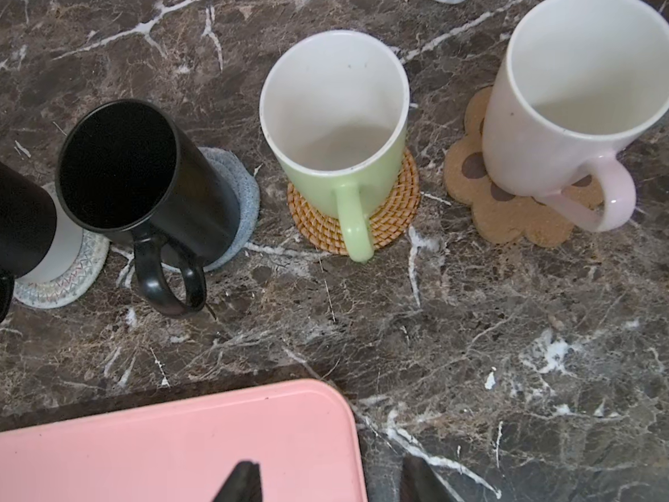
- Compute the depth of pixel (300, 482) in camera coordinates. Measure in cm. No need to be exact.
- 26 centimetres
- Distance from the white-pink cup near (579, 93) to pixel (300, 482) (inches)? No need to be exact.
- 12 inches
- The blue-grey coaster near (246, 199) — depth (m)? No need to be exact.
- 0.32 metres
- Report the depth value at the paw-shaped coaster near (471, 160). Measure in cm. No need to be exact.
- 30 centimetres
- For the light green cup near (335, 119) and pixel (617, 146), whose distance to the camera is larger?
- the light green cup near (335, 119)
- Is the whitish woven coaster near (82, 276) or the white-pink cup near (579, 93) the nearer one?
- the white-pink cup
